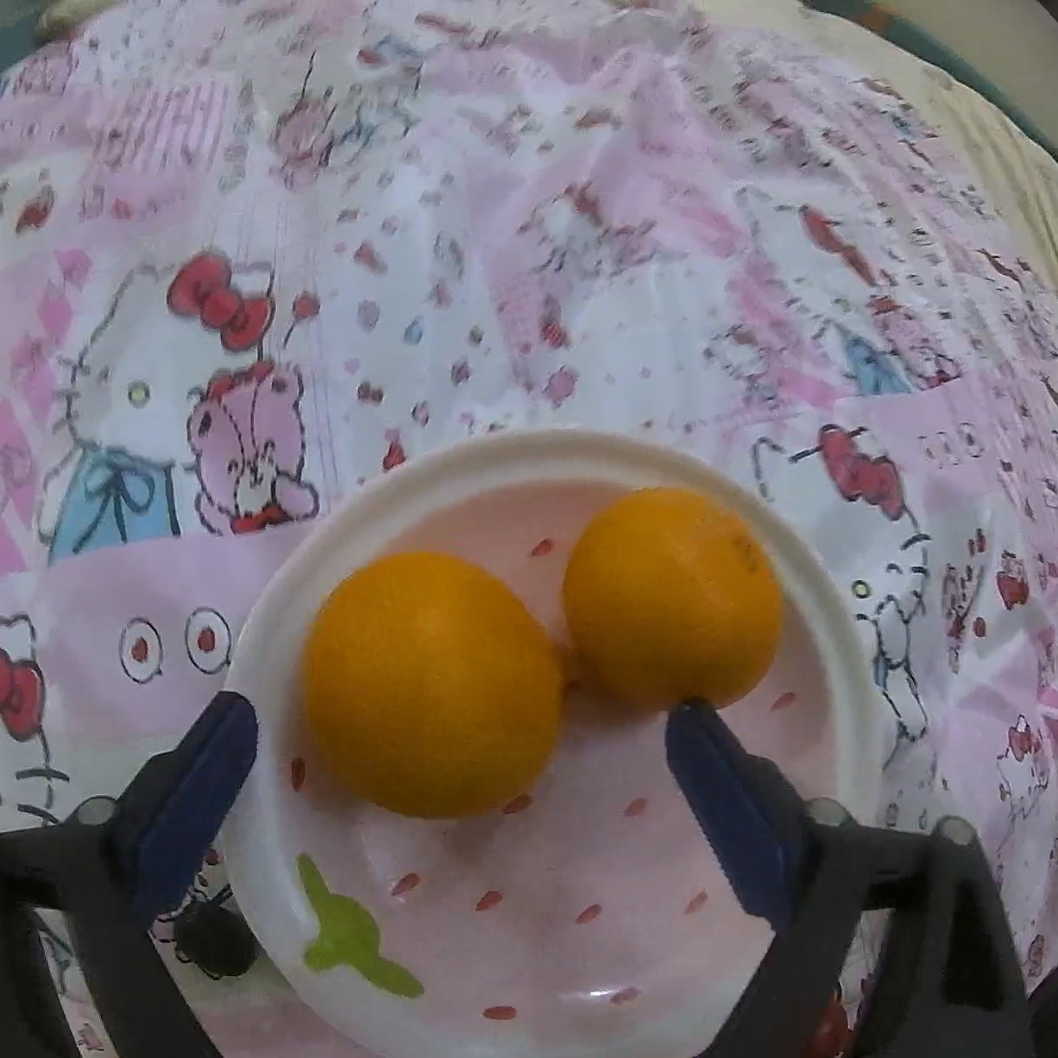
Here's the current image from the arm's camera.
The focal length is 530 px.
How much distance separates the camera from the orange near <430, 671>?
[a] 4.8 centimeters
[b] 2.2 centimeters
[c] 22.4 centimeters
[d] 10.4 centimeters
[d]
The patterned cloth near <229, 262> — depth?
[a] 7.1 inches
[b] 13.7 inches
[a]
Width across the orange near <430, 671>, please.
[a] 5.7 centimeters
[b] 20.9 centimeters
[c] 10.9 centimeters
[a]
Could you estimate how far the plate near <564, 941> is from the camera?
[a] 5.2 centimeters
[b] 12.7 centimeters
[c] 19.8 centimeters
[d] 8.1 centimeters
[b]
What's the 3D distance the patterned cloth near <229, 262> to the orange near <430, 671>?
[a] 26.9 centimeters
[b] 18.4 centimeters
[b]
